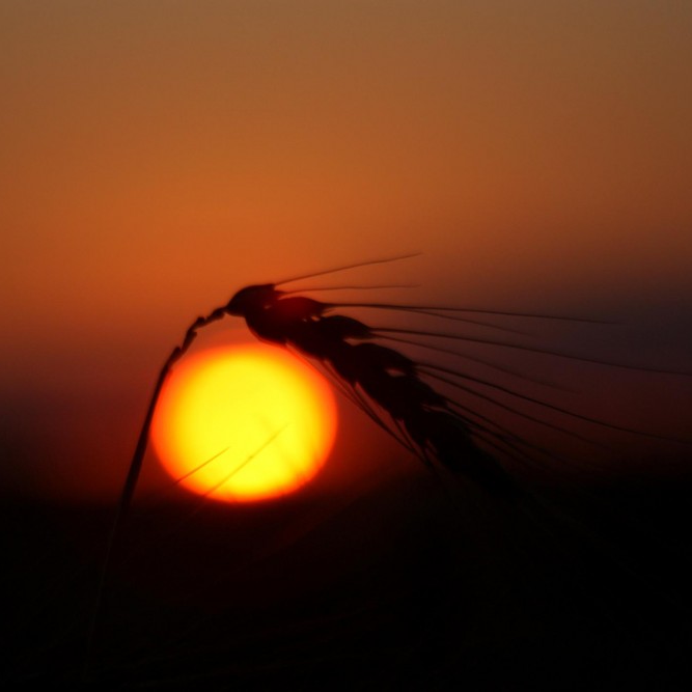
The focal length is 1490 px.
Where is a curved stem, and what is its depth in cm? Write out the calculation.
Location: (136, 473)
Edge pixels: (83, 675), (217, 308)
Apparent size = sqrt((217 - 83)**2 + (675 - 308)**2) = 391 px
Physical size ~ 9.5 cm
Distance = focal length * physical size / apparent size = 1490 * 9.5 / 391 = 36.2 cm
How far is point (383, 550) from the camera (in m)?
0.414
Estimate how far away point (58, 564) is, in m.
0.390
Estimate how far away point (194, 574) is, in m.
0.407
